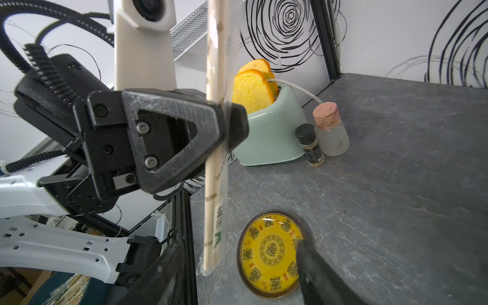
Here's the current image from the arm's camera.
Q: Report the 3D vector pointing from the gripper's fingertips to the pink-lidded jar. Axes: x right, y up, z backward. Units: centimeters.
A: (20.8, 8.1, -28.3)
